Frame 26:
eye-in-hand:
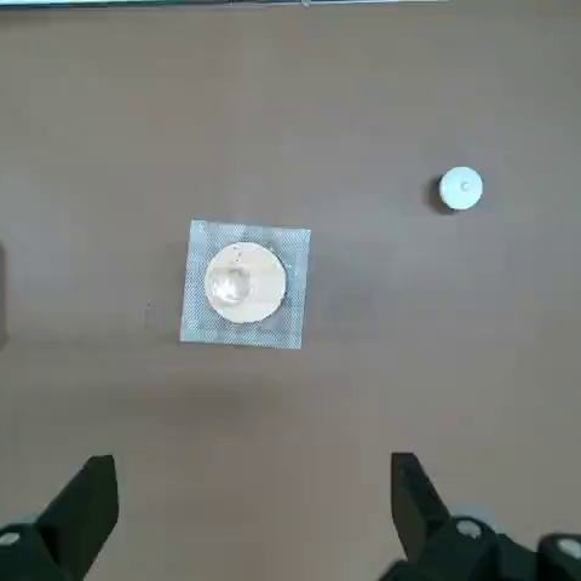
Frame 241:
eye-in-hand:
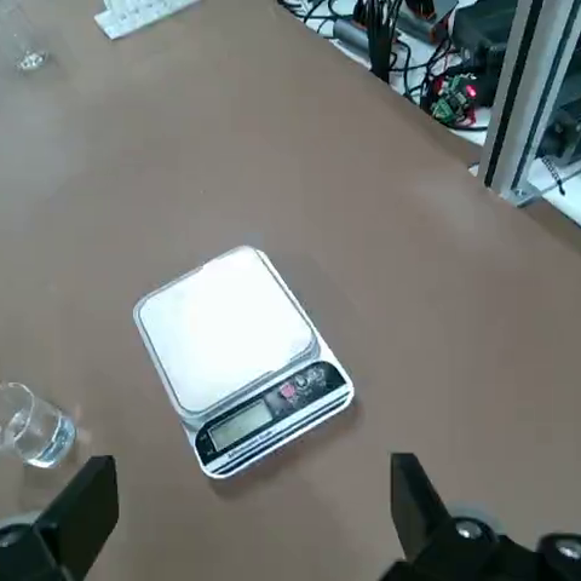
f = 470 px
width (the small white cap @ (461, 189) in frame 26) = 2.1in.
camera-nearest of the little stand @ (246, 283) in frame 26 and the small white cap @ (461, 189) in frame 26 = The little stand.
